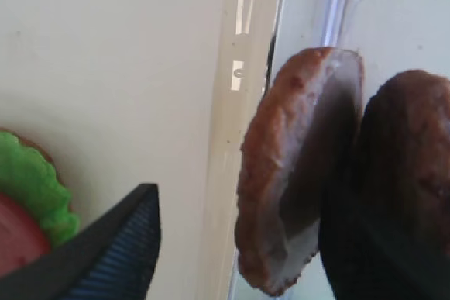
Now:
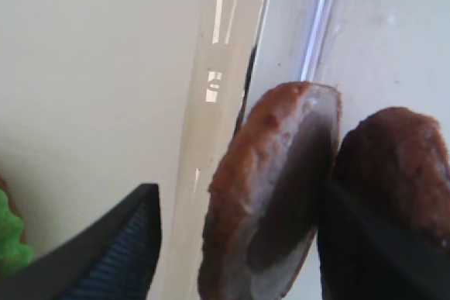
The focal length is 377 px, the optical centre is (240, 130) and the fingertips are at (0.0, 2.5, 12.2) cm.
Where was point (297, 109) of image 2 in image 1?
[321, 71]
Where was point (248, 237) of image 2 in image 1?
[280, 190]
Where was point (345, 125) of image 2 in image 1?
[368, 92]
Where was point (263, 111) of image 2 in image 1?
[288, 74]
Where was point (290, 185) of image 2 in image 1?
[317, 145]
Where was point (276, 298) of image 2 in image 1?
[307, 257]
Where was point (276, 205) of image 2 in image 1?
[304, 162]
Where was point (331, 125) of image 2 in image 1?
[354, 90]
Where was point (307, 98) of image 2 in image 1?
[330, 61]
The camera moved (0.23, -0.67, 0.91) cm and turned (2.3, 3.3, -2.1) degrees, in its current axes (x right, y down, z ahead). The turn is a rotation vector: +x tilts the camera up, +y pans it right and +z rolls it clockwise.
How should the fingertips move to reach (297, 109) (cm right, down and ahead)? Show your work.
Match in image 1: (321, 71)
Lens distortion: small
Corrected for the turn = (321, 71) rotated by (-2.3, -3.3, 2.1) degrees = (300, 90)
Parallax in y = 90 − 109 = -19 px
Pixels from centre = 90 − 130 = -40 px
Depth = (focal length × move down − pixels from centre × move ahead) / parallax = (377 × (-0.67) − (-40) × 0.91) / (-19) = (-252.59 − (-36.4)) / (-19) = -216.19 / (-19) = 11.4 cm
Right of the camera = (x − centre x) × depth / focal length = (297 − 240) × 11.4 / 377 = 1.7 cm
Down from the camera = (y − centre y) × depth / focal length = (109 − 130) × 11.4 / 377 = -0.6 cm
From the fingertips = (right, down, depth) − fingertips = (1.7, -0.6, 11.4) − (0.0, 2.5, 12.2) = (1.7, -3.1, -0.8) cm
Between the fingers? no
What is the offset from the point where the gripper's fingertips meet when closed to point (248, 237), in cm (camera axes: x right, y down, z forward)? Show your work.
Match in image 1: (280, 190)
Lens distortion: small
Corrected for the turn = (280, 190) rotated by (-2.3, -3.3, 2.1) degrees = (256, 206)
Parallax in y = 206 − 237 = -31 px
Pixels from centre = 206 − 130 = 76 px
Depth = (focal length × move down − pixels from centre × move ahead) / parallax = (377 × (-0.67) − 76 × 0.91) / (-31) = (-252.59 − 69.16) / (-31) = -321.75 / (-31) = 10.4 cm
Right of the camera = (x − centre x) × depth / focal length = (248 − 240) × 10.4 / 377 = 0.2 cm
Down from the camera = (y − centre y) × depth / focal length = (237 − 130) × 10.4 / 377 = 3.0 cm
From the fingertips = (right, down, depth) − fingertips = (0.2, 3.0, 10.4) − (0.0, 2.5, 12.2) = (0.2, 0.5, -1.8) cm
Between the fingers? yes
